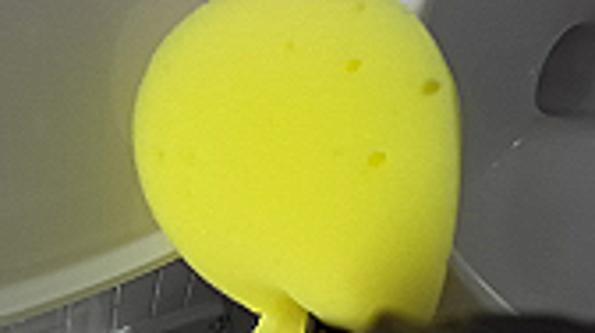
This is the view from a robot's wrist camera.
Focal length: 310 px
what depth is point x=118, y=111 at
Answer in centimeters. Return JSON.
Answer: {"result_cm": 16.2}
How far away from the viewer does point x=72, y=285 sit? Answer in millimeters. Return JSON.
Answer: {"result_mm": 165}
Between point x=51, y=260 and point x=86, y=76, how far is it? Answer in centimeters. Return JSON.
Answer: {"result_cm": 10.1}
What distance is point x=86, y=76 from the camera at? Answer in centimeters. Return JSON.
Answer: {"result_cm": 14.9}
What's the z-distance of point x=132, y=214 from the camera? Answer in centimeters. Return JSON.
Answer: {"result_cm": 18.1}
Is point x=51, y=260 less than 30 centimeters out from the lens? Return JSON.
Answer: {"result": true}
